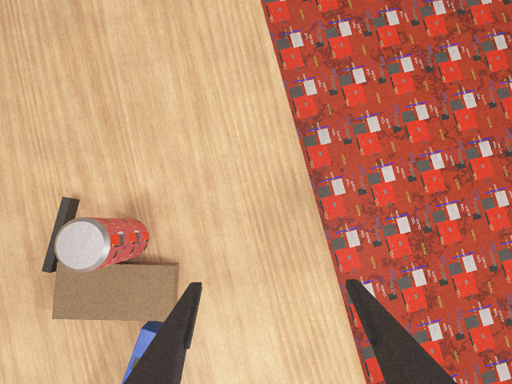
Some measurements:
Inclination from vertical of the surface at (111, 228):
0 degrees
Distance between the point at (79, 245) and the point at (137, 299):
5.2 inches
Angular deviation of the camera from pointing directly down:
6 degrees
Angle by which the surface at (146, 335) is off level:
1 degree
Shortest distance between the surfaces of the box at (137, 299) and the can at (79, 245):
0.2 inches
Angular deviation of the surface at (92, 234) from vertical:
90 degrees
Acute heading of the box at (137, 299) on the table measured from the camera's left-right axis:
2 degrees
